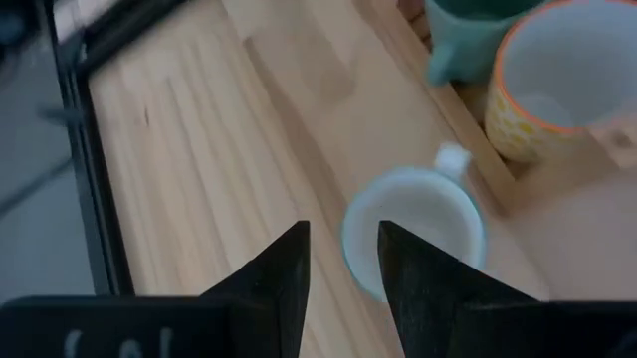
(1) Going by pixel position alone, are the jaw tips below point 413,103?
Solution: yes
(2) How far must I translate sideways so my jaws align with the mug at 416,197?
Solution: 1.9 in right
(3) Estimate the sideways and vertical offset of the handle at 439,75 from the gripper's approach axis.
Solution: 3.1 in right, 1.9 in up
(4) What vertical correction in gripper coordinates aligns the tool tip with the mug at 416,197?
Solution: 0.9 in down
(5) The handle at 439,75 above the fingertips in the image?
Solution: yes
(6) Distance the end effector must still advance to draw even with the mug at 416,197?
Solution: ~3.5 in
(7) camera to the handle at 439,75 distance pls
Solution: ~9.5 in
